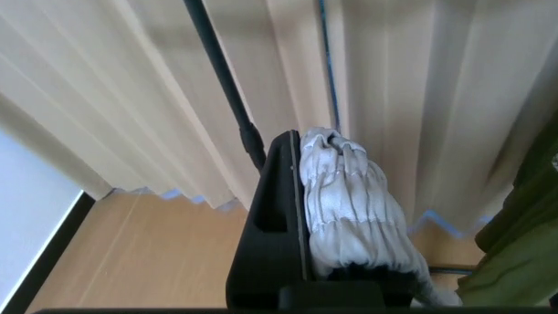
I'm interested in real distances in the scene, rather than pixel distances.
The direct distance between the spot at (91,100) and the spot at (356,190) works out to 120.9cm.
Depth-wise, of the spot at (218,90) and the spot at (280,19), the nearer is the spot at (280,19).
A straight line from the spot at (208,147) to the spot at (218,90) would be 29.8cm long.
The depth of the spot at (208,147) is 110.5cm.
The spot at (356,190) lies at roughly 7.9cm from the camera.
The spot at (91,100) appears at a camera distance of 105.5cm.
The straight-line distance between the spot at (531,68) and the spot at (76,138) is 158.9cm.
